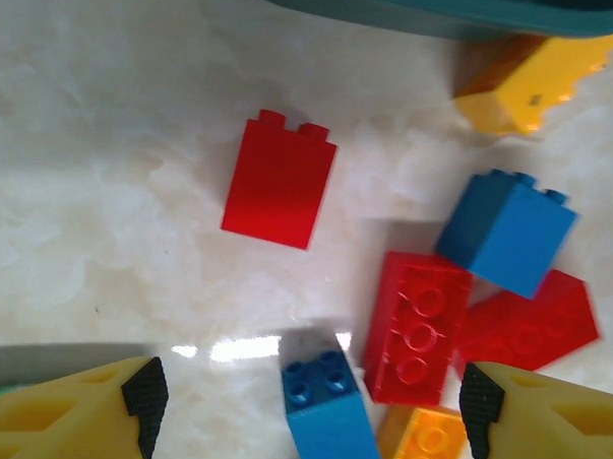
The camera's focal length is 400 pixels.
### Suppose the image is rotated 180 degrees. Which of the blue brick at (x=326, y=418) or the red brick at (x=279, y=180) would end up nearer the top edge?
The blue brick

### Suppose the teal tub at (x=439, y=7) and a cup placed at the exact middle of the image trade positions. Which way does the teal tub at (x=439, y=7) travel, right or left?
Left

### If the items were listed from top to bottom as they appear in the image, would the blue brick at (x=326, y=418) come before the red brick at (x=279, y=180)?
No

